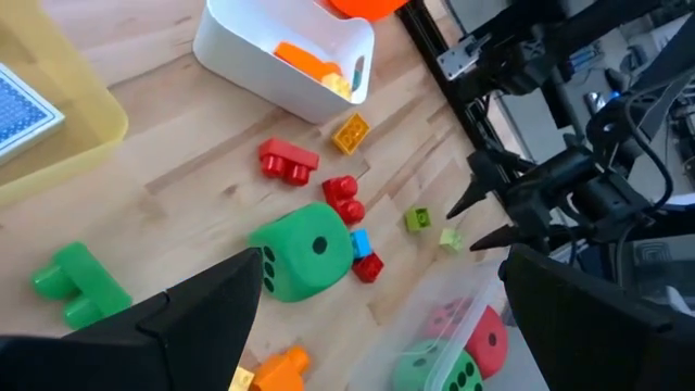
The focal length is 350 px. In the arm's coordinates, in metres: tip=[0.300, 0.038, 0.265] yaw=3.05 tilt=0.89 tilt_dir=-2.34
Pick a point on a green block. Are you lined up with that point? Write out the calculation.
Green block: pixel (75, 285)
Spot straight below the gripper: (177, 292)
Error right in the picture: about -0.076 m
Error up in the picture: about 0.002 m
Picture right, in the arm's axes = (cos(yaw), sin(yaw)) = (cos(3.05), sin(3.05)) = (-0.996, 0.091)
Picture up, in the arm's axes = (-sin(yaw), cos(yaw)) = (-0.091, -0.996)
Move = error right * picture right + error up * picture up = -0.076 * (-0.996, 0.091) + 0.002 * (-0.091, -0.996) = (0.076, -0.009) m
Goal = tip + move = (0.300, 0.038) + (0.076, -0.009) = (0.376, 0.029) m
Distance to move = sqrt(0.076^2 + (-0.009)^2) = 0.077 m
Lined up (within 0.02 m)? 0.077 >= 0.02, so no
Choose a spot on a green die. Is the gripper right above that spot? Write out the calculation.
Green die: pixel (304, 252)
Spot straight below the gripper: (177, 292)
Error right in the picture: about 0.089 m
Error up in the picture: about 0.035 m
Picture right, in the arm's axes = (cos(yaw), sin(yaw)) = (cos(3.05), sin(3.05)) = (-0.996, 0.091)
Picture up, in the arm's axes = (-sin(yaw), cos(yaw)) = (-0.091, -0.996)
Move = error right * picture right + error up * picture up = 0.089 * (-0.996, 0.091) + 0.035 * (-0.091, -0.996) = (-0.092, -0.027) m
Goal = tip + move = (0.300, 0.038) + (-0.092, -0.027) = (0.208, 0.011) m
Distance to move = sqrt((-0.092)^2 + (-0.027)^2) = 0.096 m
Lined up (within 0.02 m)? 0.096 >= 0.02, so no
